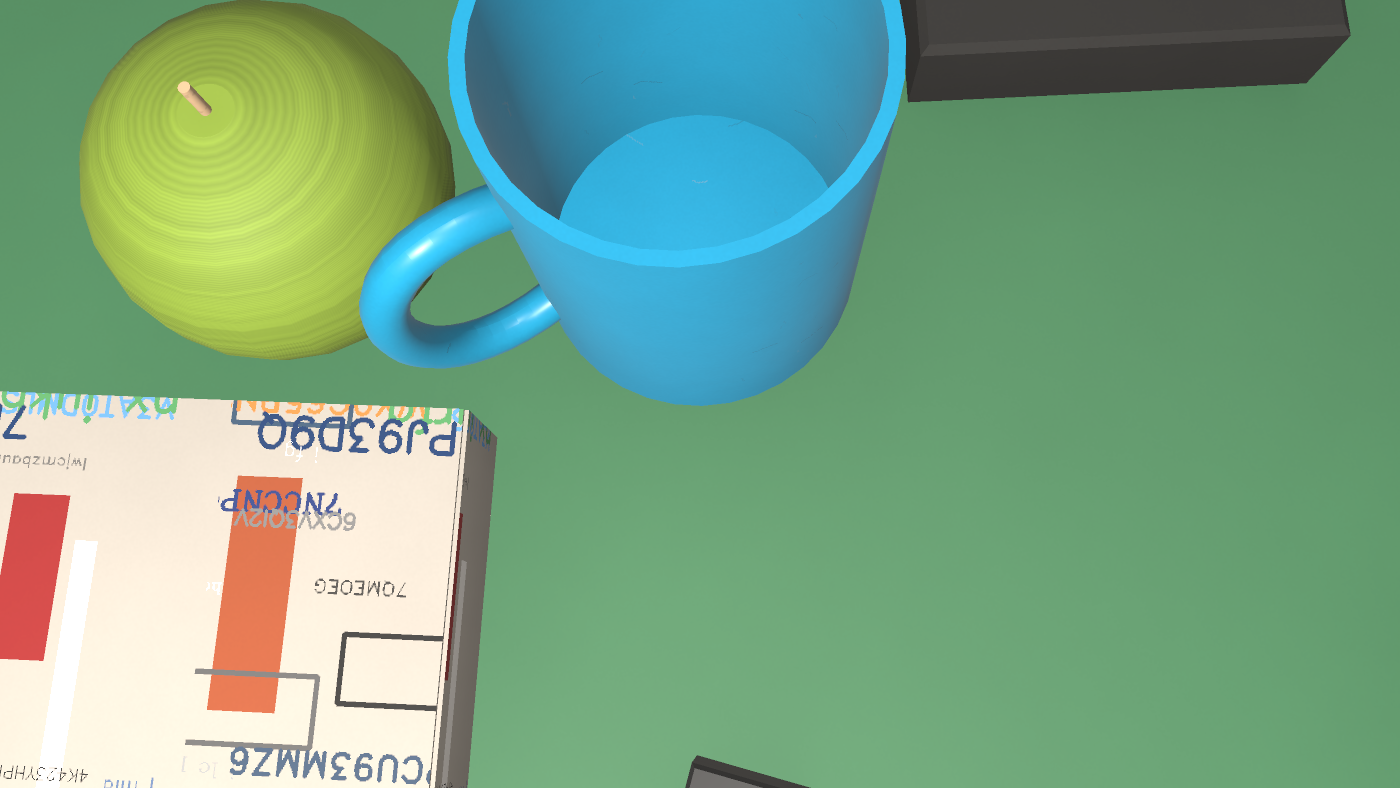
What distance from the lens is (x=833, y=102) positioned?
0.925ft

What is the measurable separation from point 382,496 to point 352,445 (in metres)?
0.014

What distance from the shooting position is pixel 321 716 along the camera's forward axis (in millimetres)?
268

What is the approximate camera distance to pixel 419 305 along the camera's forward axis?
1.065 ft

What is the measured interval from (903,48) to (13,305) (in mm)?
248

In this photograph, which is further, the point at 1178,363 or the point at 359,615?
the point at 1178,363

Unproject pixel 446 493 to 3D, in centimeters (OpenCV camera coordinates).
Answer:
(-5.7, 2.2, 27.9)

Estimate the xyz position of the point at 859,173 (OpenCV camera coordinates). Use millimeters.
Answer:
(27, -38, 213)

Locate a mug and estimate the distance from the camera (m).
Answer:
[659, 173], 0.326 m

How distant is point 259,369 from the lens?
12.69 inches

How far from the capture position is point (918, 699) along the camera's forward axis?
0.975 feet

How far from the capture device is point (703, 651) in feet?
0.990

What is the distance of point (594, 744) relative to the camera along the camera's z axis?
0.298m

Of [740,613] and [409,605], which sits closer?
[409,605]

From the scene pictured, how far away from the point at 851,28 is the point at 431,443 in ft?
0.423

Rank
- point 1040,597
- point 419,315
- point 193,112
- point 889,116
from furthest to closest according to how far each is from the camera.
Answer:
point 419,315 → point 1040,597 → point 193,112 → point 889,116

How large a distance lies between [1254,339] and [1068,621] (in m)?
0.087

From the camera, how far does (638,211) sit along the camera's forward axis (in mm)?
324
